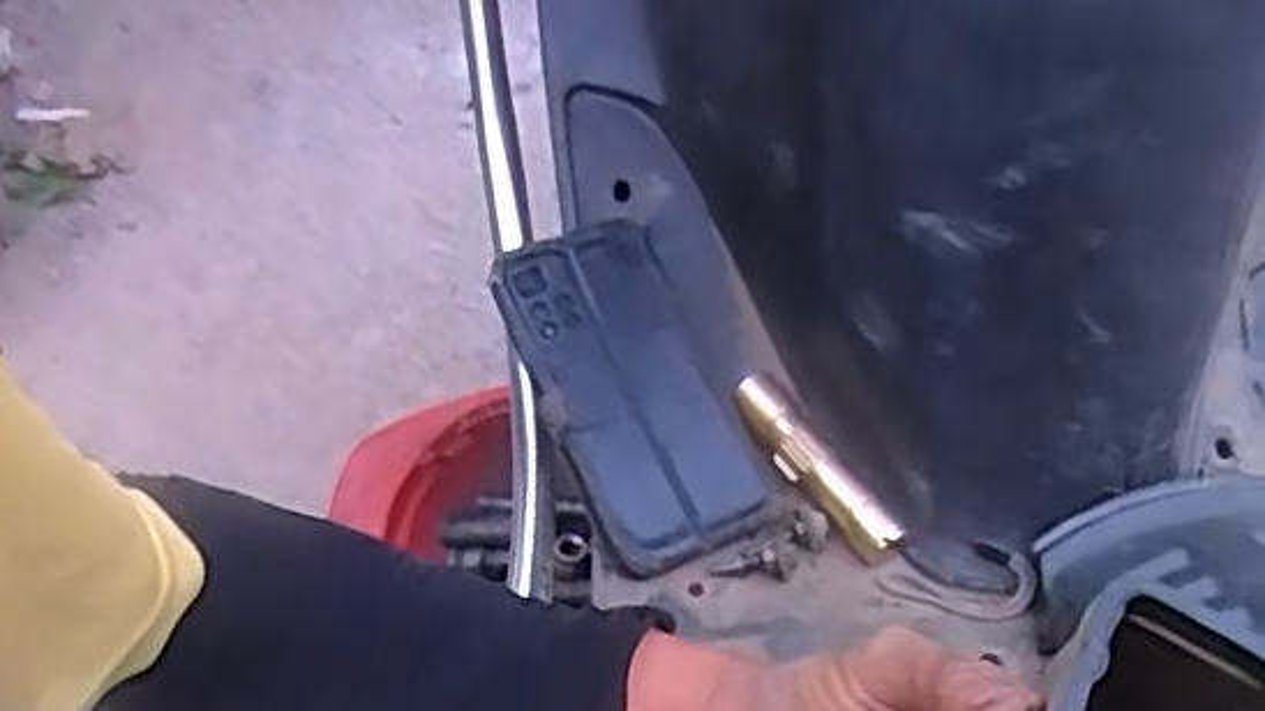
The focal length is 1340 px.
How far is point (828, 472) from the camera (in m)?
0.603
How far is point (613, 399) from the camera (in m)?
0.616
